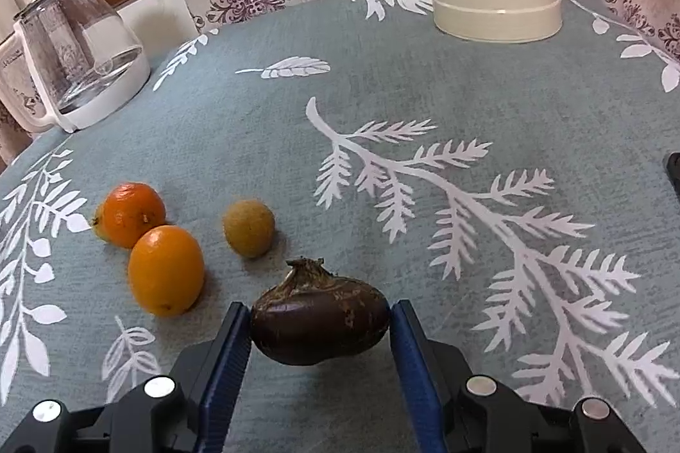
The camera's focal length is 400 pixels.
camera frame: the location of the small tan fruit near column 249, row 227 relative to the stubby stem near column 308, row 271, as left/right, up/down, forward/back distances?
Left by 2.9 cm, then up by 1.0 cm, then forward by 6.5 cm
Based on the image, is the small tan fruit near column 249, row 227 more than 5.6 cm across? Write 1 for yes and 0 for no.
0
